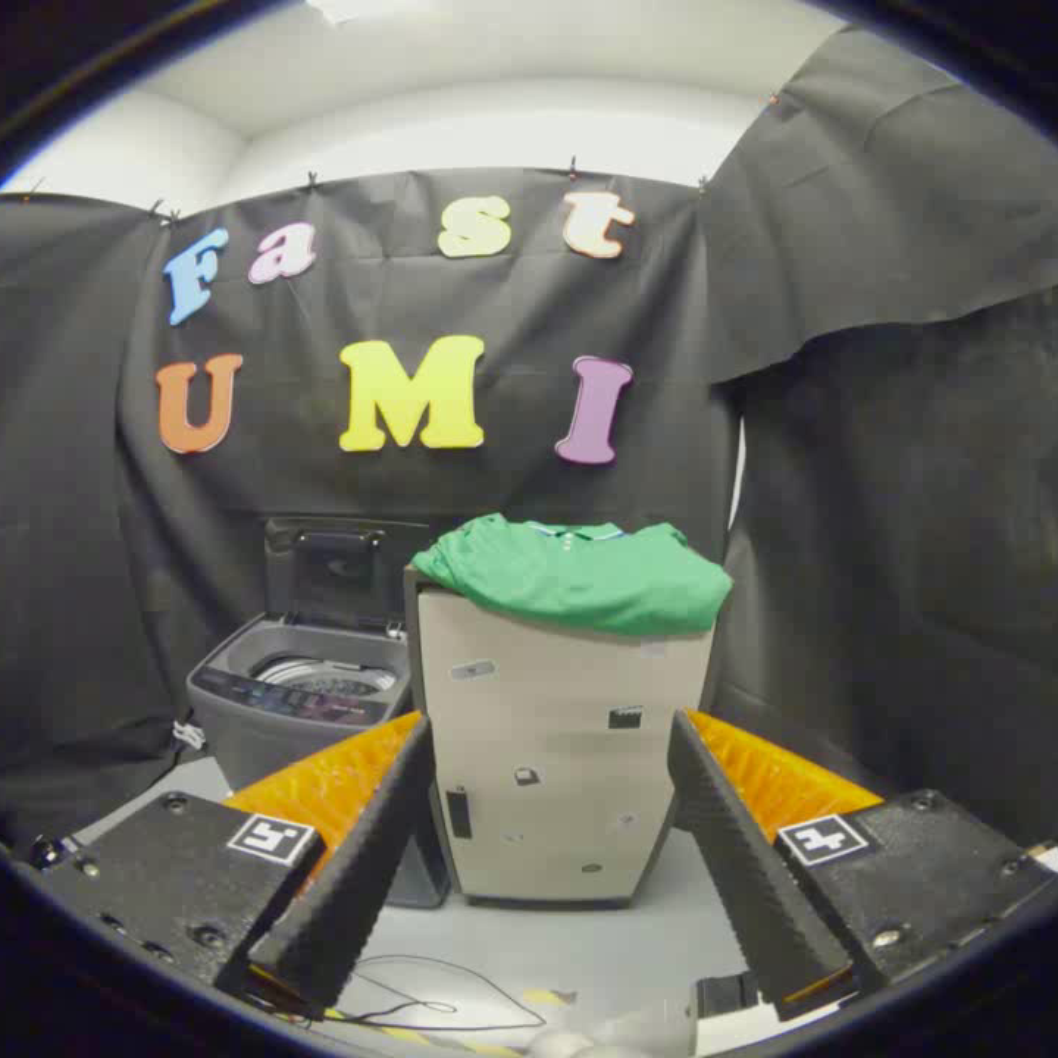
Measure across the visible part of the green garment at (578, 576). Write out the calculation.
True size: about 35.8 cm
Endpoints: (414, 568), (730, 585)
Apparent size = sqrt((730 - 414)^2 + (585 - 568)^2) = 316 px
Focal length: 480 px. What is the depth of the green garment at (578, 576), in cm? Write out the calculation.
Distance from the camera = focal length * true size / apparent size = 480 * 35.8 / 316 = 54.4 cm
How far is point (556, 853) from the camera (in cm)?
61.5
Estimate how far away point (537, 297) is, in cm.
100.1
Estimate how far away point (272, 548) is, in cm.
79.0
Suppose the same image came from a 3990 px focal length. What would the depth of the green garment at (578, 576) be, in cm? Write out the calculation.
Distance from the camera = focal length * true size / apparent size = 3990 * 35.8 / 316 = 452.0 cm
